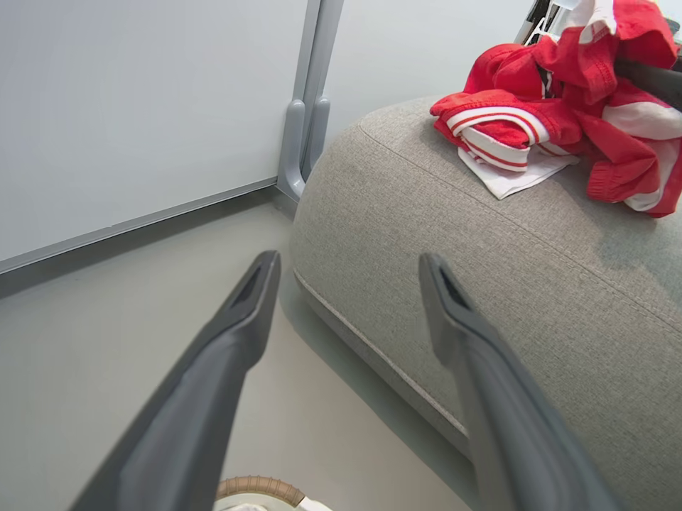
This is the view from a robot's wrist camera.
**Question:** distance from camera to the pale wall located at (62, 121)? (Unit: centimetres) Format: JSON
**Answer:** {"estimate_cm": 38.3}

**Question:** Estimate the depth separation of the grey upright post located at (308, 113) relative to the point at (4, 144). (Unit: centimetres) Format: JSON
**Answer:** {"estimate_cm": 32.4}

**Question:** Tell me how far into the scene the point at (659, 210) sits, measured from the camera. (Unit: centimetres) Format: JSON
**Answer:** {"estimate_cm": 29.3}

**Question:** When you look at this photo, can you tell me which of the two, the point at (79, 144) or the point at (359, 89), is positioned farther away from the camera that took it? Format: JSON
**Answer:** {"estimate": "point at (359, 89)"}

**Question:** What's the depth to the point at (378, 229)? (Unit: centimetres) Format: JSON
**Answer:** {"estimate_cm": 35.8}

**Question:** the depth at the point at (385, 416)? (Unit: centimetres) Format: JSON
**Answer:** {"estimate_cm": 49.4}

